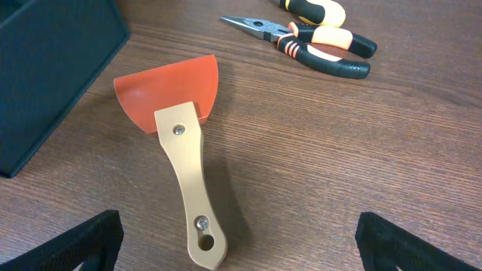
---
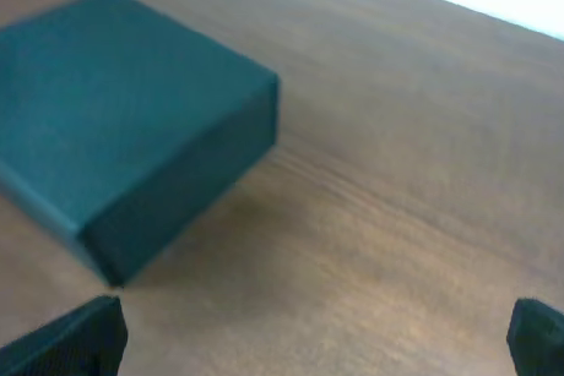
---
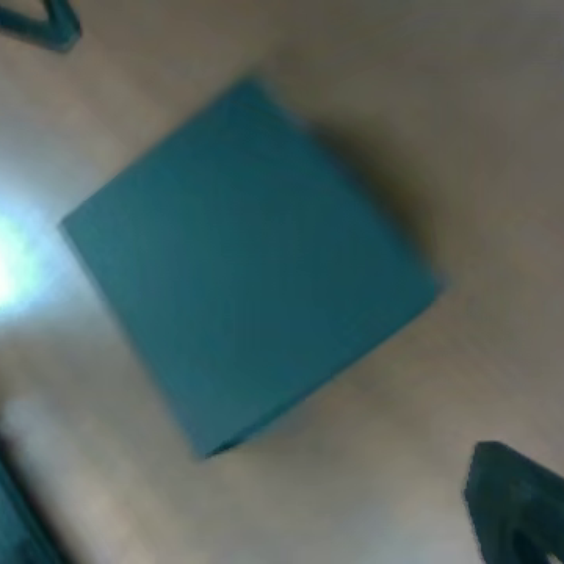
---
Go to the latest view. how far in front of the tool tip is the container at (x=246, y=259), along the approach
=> Moving straight along its axis, the tool tip reaches the level of the container at (x=246, y=259) after 237 millimetres.
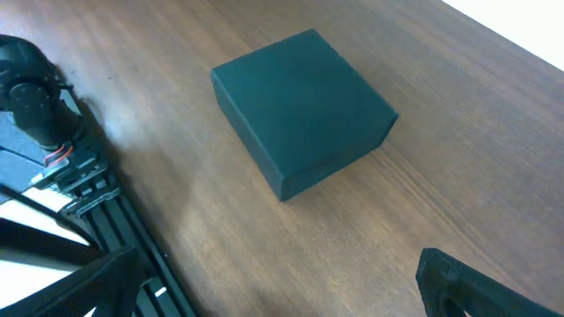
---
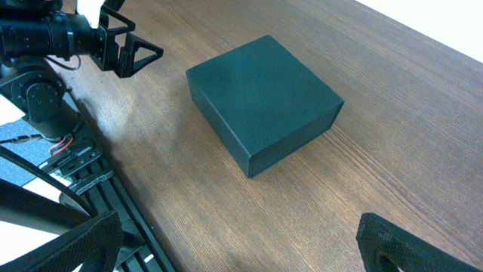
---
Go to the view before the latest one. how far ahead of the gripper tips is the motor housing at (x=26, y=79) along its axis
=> Depth-wise, along the approach, the motor housing at (x=26, y=79) lies in front of the fingers by 252 millimetres.
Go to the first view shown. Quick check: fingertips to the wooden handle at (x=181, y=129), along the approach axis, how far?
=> Measured along the approach axis, the fingertips are short of the wooden handle at (x=181, y=129) by 112 millimetres.
